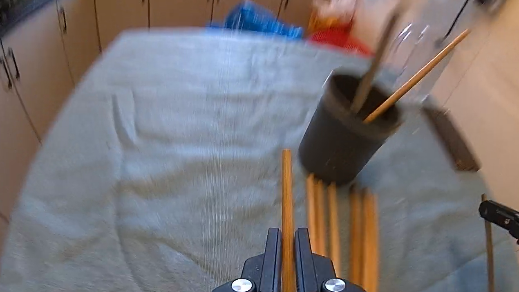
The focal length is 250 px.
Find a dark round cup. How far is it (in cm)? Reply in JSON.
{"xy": [339, 144], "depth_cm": 23.3}
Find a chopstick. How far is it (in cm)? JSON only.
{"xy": [400, 90], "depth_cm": 22.5}
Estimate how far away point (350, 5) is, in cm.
98.2
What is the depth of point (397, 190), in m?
0.301
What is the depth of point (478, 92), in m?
0.490
